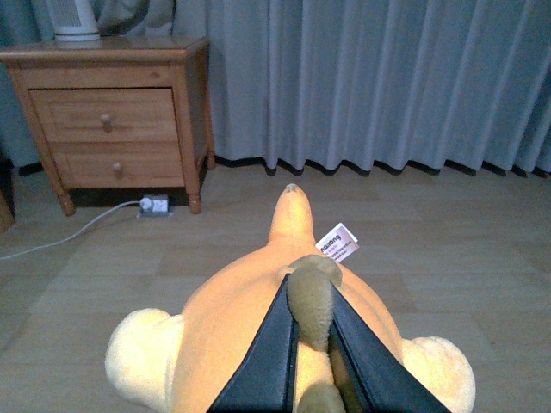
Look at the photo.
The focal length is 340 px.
What is the depth value of the floor @ (448, 233), in millimeters? Number only. -> 1061
Estimate the camera's range to the spot at (334, 374). Report lengths in millimeters. Number only. -> 79
What's the depth of the spot at (301, 27) in this frame, in millimeters? Number only. -> 1085
Say the depth of the spot at (546, 274). Report lengths in millimeters. Number only. -> 910
If you stretched a string from the spot at (546, 274) straight to the floor @ (448, 233), how long would it be, in millimeters? Number only. -> 262
